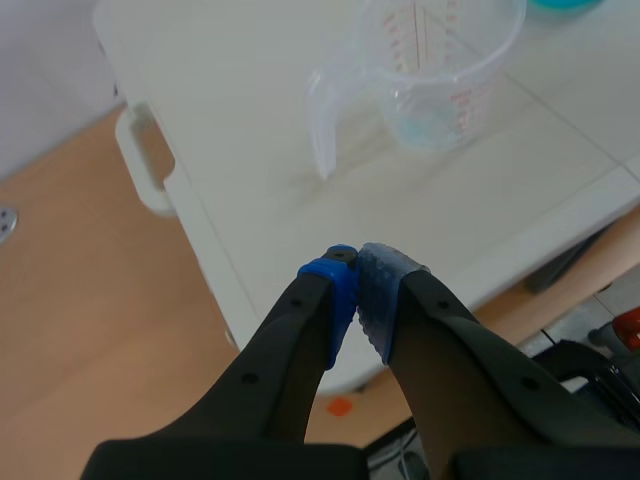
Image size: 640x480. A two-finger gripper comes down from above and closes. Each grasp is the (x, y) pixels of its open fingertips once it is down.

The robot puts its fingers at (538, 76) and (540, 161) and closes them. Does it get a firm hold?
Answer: No

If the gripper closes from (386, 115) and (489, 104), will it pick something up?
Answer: No

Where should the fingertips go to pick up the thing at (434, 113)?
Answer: [[370, 110], [518, 75]]

